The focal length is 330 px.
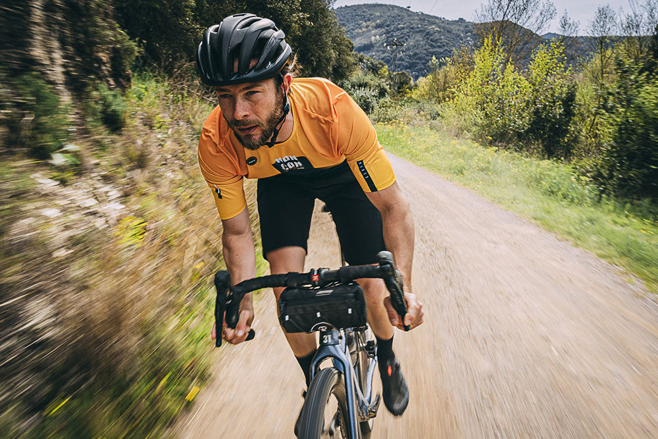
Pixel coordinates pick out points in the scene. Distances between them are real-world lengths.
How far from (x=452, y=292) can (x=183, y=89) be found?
7.85 metres

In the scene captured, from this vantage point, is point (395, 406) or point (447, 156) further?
point (447, 156)

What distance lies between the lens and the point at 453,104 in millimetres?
24016

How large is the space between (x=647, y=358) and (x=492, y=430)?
159 cm

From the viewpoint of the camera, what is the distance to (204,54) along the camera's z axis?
169 centimetres

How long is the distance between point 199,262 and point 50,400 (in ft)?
5.87

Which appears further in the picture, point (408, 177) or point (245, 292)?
point (408, 177)

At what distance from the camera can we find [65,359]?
1957 millimetres

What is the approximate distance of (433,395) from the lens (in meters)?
2.29

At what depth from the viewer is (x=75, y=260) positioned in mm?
2430

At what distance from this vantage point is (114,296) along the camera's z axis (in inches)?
91.2

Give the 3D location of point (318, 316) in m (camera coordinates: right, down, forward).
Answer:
(-0.04, 0.38, 1.29)

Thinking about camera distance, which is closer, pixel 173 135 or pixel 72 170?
pixel 72 170

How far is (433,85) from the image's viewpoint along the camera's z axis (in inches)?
1626

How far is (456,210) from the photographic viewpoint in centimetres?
642

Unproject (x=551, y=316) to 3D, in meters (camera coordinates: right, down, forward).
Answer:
(2.13, 0.93, 3.12)

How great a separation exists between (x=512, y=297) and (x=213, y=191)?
3.21 m

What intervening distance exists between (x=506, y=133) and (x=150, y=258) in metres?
17.0

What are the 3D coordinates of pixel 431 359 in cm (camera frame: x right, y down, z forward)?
(83, 112, 263)

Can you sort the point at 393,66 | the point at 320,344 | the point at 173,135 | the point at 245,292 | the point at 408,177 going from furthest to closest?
the point at 393,66 → the point at 408,177 → the point at 173,135 → the point at 320,344 → the point at 245,292

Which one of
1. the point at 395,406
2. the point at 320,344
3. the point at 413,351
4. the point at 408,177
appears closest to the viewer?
the point at 320,344

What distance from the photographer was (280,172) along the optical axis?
6.53ft

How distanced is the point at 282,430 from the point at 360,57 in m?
68.2
